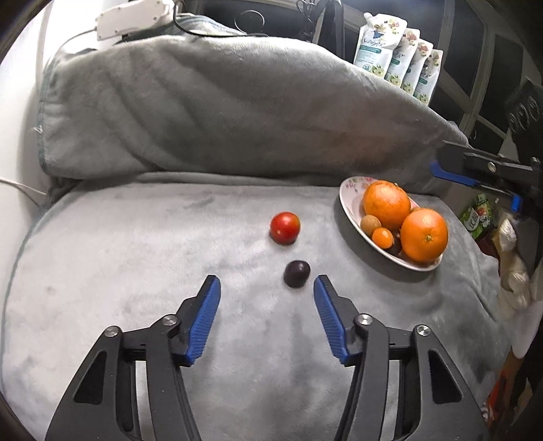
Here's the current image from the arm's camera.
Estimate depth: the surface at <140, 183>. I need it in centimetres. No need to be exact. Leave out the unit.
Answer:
24
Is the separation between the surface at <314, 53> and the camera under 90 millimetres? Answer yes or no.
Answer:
no
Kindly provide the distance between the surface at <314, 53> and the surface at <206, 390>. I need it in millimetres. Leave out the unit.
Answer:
341
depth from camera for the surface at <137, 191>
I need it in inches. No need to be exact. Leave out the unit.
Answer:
9
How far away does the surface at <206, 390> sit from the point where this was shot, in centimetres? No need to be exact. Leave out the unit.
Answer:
11
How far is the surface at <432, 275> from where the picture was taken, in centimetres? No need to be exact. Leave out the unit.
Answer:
22
